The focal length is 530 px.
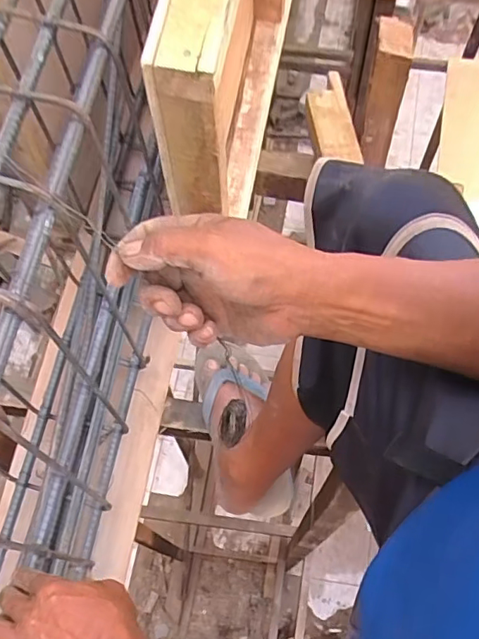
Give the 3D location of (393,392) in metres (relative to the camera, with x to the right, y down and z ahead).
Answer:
(0.136, 0.068, 0.453)

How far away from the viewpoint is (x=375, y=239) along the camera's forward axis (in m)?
0.448

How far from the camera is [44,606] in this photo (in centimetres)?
41.2

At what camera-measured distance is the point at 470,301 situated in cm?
35.7

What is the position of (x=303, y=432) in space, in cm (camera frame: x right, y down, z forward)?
(7.6, 13.7, 59.8)

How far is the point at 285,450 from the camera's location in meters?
0.624

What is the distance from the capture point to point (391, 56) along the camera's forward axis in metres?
0.832

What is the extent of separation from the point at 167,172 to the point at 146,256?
0.334 meters

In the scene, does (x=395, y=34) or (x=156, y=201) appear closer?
(x=156, y=201)

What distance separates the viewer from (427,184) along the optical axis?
0.464 meters

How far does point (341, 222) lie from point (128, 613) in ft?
1.235

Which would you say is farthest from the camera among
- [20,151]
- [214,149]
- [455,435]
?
[20,151]

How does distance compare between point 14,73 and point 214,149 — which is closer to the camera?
point 214,149

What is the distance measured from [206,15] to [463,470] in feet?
1.616

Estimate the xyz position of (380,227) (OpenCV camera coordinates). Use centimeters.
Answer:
(11.5, -6.6, 44.5)

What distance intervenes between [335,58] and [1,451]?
225.1 cm

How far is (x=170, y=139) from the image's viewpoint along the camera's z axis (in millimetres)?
625

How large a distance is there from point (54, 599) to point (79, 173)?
593mm

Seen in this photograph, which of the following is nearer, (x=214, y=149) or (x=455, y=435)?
(x=455, y=435)

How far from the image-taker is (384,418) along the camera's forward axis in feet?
1.510

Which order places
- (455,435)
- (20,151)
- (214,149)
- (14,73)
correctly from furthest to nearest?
1. (20,151)
2. (14,73)
3. (214,149)
4. (455,435)

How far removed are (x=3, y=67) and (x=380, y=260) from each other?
0.547m

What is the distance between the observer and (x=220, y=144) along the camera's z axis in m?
0.633
